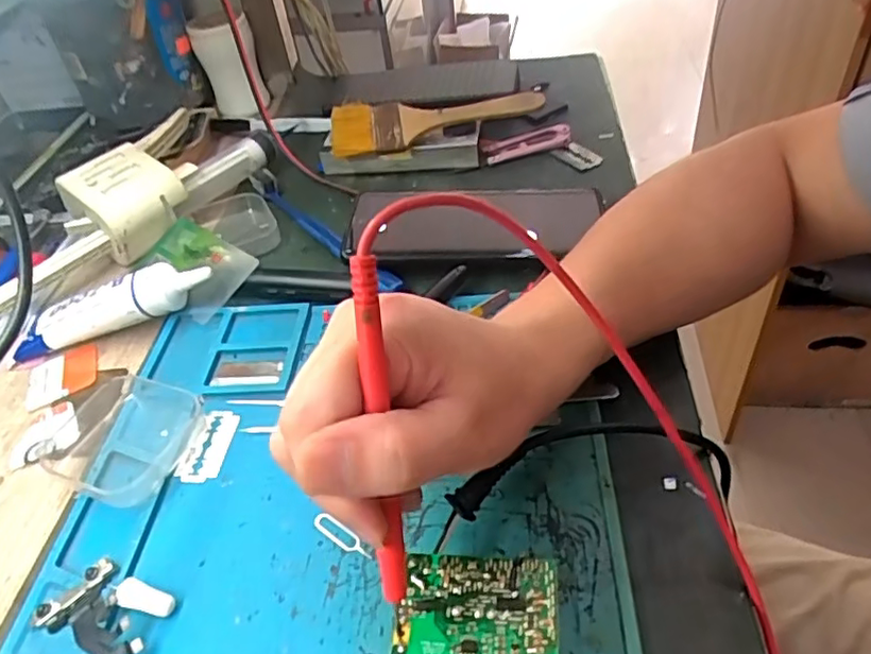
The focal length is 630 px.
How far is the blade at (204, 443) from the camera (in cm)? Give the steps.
Edges: (227, 410), (190, 484)
Actual span parallel to the image plane ≈ 4.1 cm
Apparent span = √((227 − 190)² + (484 − 410)²) = 83 px
Distance from the camera = focal length × actual span ÷ apparent span = 630 × 4.1 ÷ 83 = 31.1 cm
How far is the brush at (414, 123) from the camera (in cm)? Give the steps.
Edges: (330, 117), (546, 102)
Actual span parallel to the image plane ≈ 16.8 cm
Apparent span = √((546 − 330)² + (117 − 102)²) = 217 px
Distance from the camera = focal length × actual span ÷ apparent span = 630 × 16.8 ÷ 217 = 48.8 cm
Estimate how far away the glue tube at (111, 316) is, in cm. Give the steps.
Edges: (24, 337), (210, 275)
Actual span parallel to the image plane ≈ 12.0 cm
Apparent span = √((210 − 24)² + (337 − 275)²) = 196 px
Distance from the camera = focal length × actual span ÷ apparent span = 630 × 12.0 ÷ 196 = 38.6 cm
